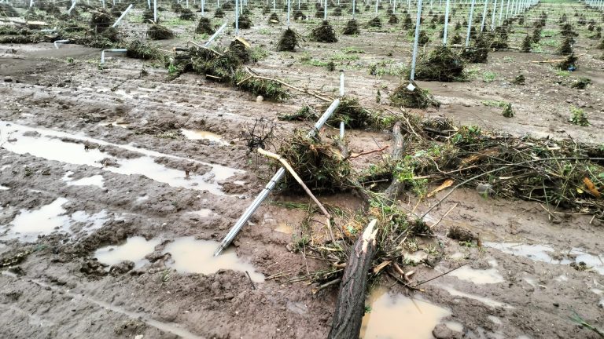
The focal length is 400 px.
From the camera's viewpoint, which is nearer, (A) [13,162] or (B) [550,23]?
(A) [13,162]

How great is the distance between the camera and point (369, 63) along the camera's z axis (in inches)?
468

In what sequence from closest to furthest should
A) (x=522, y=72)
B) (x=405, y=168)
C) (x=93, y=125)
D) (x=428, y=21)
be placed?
(x=405, y=168)
(x=93, y=125)
(x=522, y=72)
(x=428, y=21)

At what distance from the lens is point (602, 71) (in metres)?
11.2

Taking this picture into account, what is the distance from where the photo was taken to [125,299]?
3.38 meters

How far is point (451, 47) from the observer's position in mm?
10766

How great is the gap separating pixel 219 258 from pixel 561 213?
3.88m

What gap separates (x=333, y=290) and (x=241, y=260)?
96 cm

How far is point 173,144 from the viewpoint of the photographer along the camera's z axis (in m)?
6.23

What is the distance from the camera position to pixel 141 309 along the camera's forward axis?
3.28 m

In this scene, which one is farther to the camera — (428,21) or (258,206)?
(428,21)

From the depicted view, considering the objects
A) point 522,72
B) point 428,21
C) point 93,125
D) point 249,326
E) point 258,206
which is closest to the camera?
point 249,326

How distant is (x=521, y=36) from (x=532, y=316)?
17.9m

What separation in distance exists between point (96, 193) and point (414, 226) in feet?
12.3

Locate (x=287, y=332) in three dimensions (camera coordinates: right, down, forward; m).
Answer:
(-0.11, 1.26, 3.12)

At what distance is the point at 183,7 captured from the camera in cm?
2675

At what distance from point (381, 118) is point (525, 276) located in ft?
12.4

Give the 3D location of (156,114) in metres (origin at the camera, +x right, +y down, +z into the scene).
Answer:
(-2.64, -1.00, 7.29)

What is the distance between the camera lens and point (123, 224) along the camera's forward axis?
4320 millimetres

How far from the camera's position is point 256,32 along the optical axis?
17.5 m

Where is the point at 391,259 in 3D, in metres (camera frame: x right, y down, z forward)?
(0.82, 0.82, 3.68)

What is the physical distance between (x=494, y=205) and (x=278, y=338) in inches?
126

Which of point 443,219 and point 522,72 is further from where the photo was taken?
point 522,72
